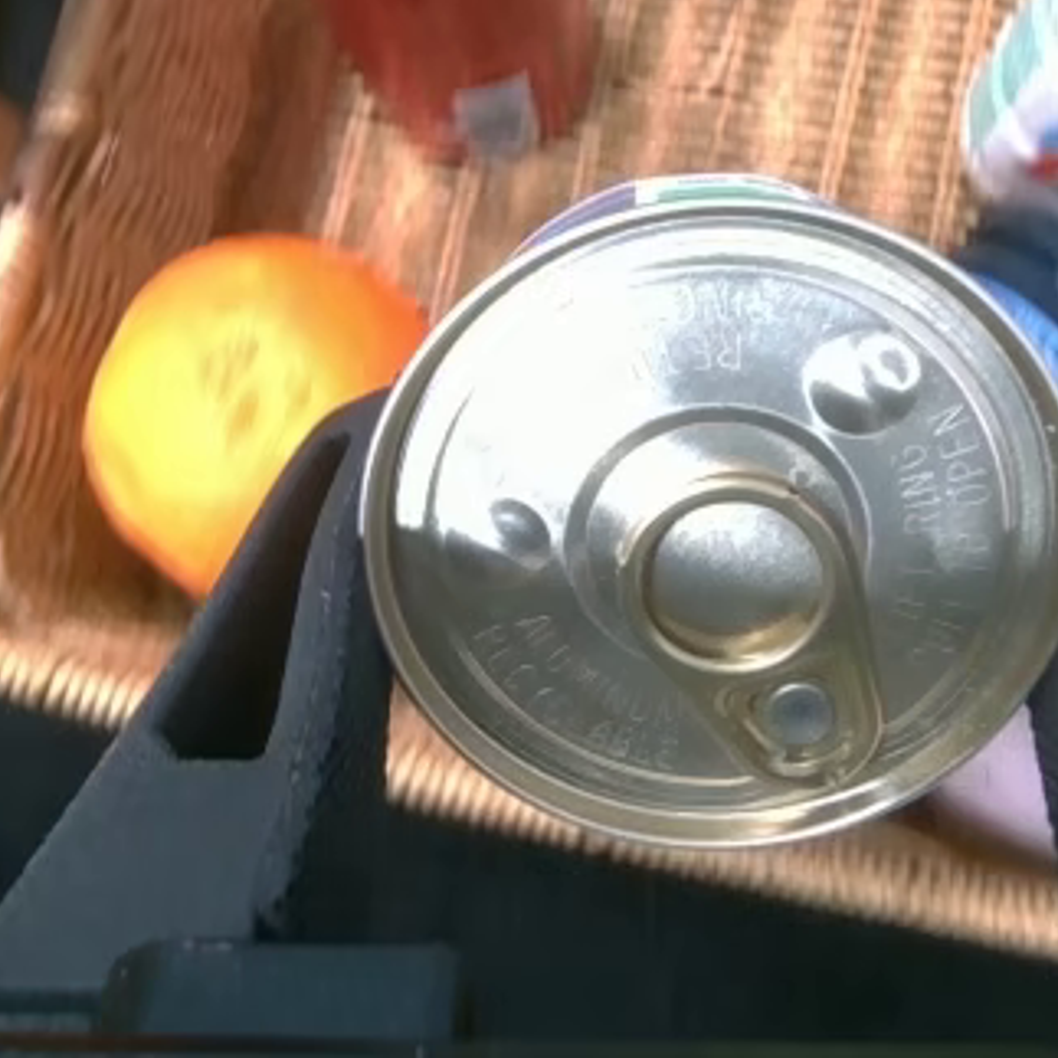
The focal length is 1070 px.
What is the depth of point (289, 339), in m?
0.186
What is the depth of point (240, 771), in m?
0.079
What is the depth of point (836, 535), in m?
0.092
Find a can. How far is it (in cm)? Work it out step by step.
Location: (732, 512)
Endpoints: (479, 767), (965, 280)
Size in pixels = √((965 - 479)² + (767 - 280)²) = 688 px
Physical size ≈ 6.1 cm
Distance = focal length × physical size / size in pixels = 1070 × 6.1 / 688 = 9.5 cm
